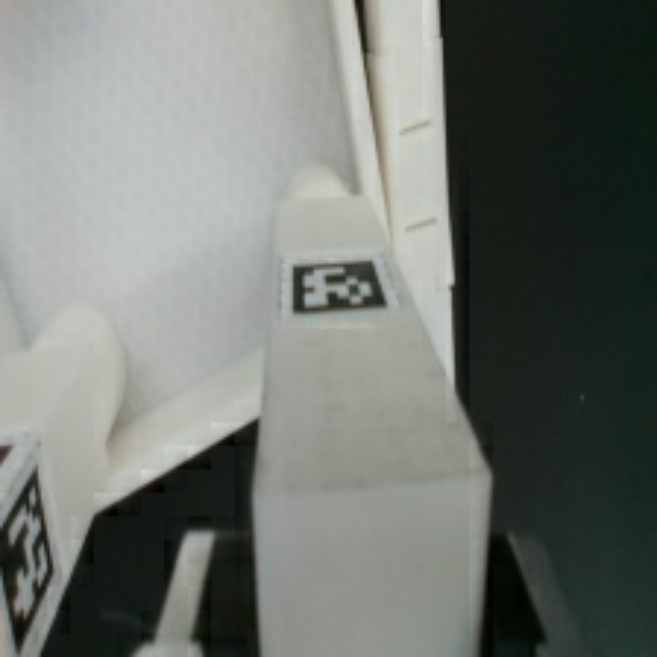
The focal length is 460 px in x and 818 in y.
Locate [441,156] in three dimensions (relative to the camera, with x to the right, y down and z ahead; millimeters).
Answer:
(39, -33, 165)

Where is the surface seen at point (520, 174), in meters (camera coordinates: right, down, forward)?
(0.080, -0.036, 0.198)

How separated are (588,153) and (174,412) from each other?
0.607 feet

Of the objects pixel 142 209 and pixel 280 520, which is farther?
pixel 142 209

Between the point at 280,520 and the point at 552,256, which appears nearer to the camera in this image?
the point at 280,520

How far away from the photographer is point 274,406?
71 millimetres

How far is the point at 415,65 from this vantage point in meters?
0.159

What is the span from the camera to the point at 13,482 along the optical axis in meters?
0.120

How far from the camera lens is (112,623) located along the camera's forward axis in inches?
8.71

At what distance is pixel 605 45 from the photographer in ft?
0.629

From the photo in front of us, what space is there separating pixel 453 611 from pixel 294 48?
5.70 inches

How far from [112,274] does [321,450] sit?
0.508 feet

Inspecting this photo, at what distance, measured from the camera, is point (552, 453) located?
226 mm

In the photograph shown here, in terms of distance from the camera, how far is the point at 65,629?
220 mm

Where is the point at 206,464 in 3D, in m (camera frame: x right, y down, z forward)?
(-0.057, 0.036, 0.211)

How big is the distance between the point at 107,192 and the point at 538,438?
0.660 feet

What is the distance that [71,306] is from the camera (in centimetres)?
18.8

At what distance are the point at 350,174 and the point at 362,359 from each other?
115 mm

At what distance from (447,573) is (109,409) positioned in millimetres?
156

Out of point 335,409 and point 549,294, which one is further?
point 549,294

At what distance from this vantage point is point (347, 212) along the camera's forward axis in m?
0.144

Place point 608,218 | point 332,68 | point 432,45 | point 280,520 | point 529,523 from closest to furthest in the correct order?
point 280,520 < point 432,45 < point 332,68 < point 608,218 < point 529,523

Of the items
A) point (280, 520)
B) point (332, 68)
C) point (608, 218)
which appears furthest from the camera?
point (608, 218)
